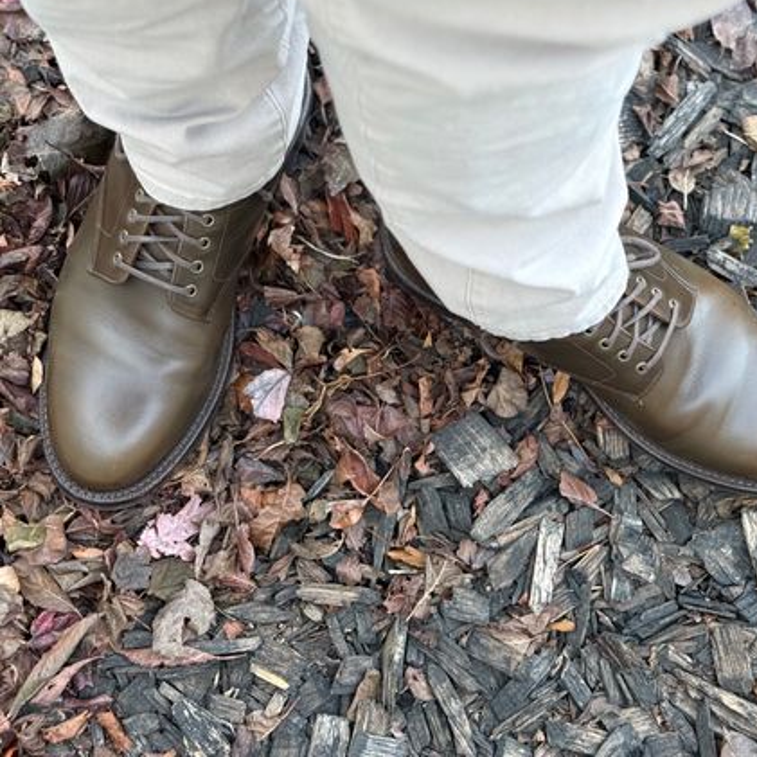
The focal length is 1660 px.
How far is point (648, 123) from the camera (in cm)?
106.4
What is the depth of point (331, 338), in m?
1.036
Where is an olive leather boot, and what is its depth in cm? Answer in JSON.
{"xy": [691, 374], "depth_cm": 97.4}
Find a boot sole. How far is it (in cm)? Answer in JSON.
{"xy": [635, 434], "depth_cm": 99.4}
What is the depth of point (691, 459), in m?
0.987
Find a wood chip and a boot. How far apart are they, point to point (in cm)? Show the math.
Wood chip: pixel (473, 450), depth ≈ 101.5 cm
Boot: pixel (141, 335), depth ≈ 98.6 cm
Difference in the image plane ≈ 21.0 cm
Depth difference = 101.5 − 98.6 = 2.9 cm
Straight-line distance = √(difference in the image plane² + depth difference²) = √(21.0² + 2.9²) = 21.2 cm
